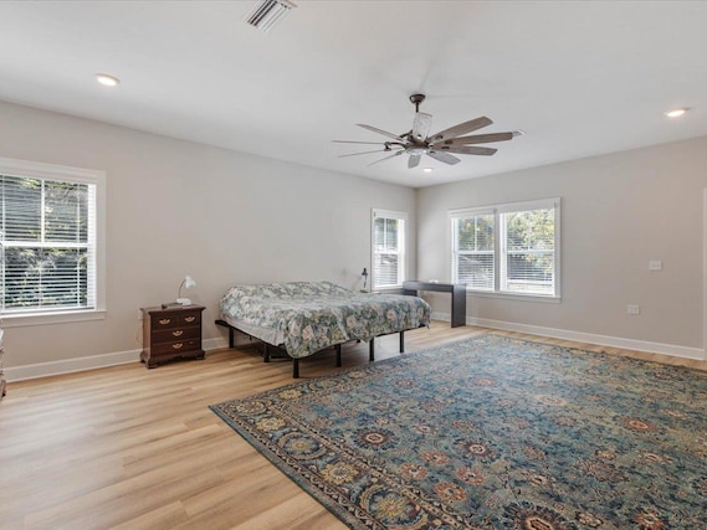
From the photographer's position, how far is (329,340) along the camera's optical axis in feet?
12.4

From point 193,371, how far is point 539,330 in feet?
17.1

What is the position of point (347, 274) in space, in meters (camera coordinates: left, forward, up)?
(0.11, 6.59, -0.18)

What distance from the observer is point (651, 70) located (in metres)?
2.94

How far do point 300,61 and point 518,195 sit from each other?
15.4 feet

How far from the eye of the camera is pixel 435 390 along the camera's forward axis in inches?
134

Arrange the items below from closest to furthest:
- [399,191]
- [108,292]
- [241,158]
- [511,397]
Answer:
[511,397] < [108,292] < [241,158] < [399,191]

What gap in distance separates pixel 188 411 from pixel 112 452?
660 millimetres

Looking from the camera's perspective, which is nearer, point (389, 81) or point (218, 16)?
point (218, 16)

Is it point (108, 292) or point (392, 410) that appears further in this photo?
point (108, 292)

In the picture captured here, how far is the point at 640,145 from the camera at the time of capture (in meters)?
4.90

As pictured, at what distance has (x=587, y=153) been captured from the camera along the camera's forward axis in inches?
206

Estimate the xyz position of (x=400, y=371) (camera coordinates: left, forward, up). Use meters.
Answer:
(-0.51, 3.97, -1.16)

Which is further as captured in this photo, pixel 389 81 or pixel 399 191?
pixel 399 191

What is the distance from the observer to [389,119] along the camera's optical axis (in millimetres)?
4010

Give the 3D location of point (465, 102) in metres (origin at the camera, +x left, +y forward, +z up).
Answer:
(-1.09, 3.55, 1.58)

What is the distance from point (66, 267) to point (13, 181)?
0.97 m

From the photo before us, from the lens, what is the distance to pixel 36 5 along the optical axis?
87.2 inches

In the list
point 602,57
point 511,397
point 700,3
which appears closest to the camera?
point 700,3

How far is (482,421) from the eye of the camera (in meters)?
2.76

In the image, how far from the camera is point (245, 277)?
209 inches

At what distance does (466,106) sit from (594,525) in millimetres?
3403

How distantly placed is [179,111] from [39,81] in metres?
1.12
